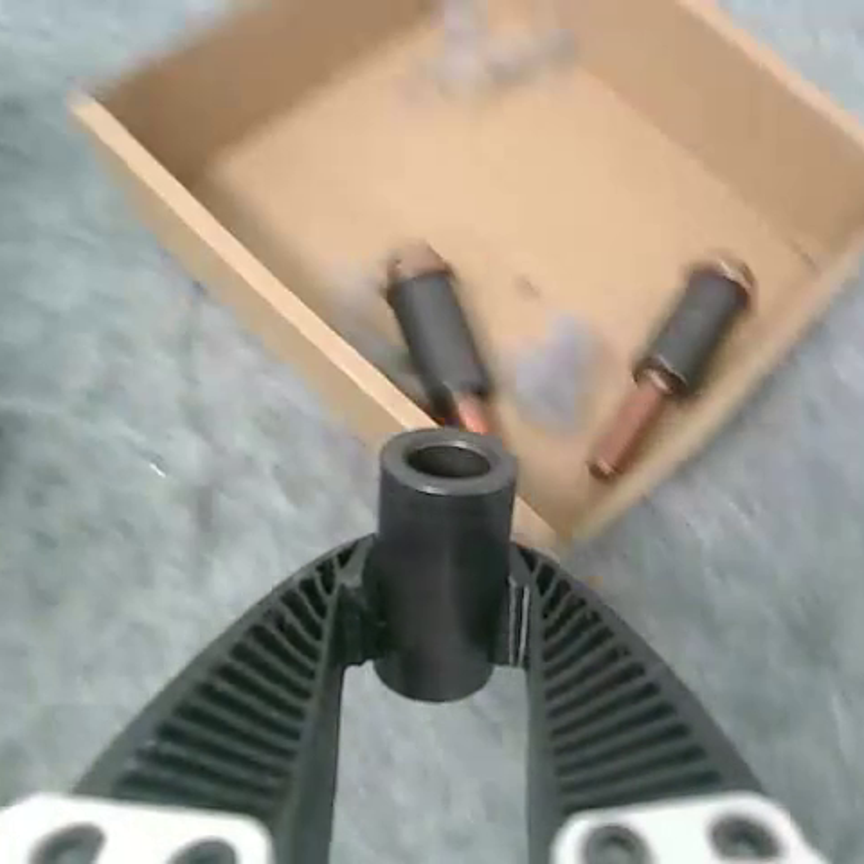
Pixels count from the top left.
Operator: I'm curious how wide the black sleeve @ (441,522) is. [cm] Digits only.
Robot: 2.0
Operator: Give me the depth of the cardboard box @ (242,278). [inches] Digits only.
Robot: 7.6
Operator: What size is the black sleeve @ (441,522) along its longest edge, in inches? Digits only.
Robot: 1.6
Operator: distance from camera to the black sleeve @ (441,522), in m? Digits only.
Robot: 0.107
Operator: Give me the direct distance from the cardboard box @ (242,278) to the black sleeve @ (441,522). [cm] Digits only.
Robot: 10.9
